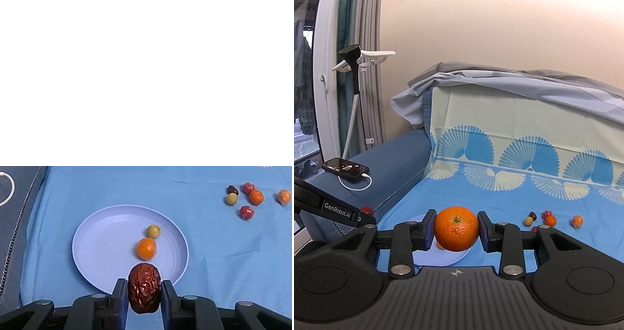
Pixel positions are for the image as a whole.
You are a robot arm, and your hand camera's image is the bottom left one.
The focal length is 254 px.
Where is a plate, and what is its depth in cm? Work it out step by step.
Pixel: (98, 248)
Opposite edges: (72, 255), (185, 238)
Size in the image = sqrt((185 - 72)^2 + (255 - 238)^2) = 114 px
Actual size ≈ 20.4 cm
Distance = focal length * actual size / size in the image = 254 * 20.4 / 114 = 45.5 cm
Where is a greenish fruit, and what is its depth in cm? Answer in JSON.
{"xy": [153, 231], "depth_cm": 46.7}
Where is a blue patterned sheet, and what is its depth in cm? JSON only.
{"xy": [255, 255], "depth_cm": 47.1}
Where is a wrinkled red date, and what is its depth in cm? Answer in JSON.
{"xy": [144, 292], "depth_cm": 13.8}
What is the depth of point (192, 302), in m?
0.104
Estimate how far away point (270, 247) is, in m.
0.495
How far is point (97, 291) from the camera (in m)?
0.387
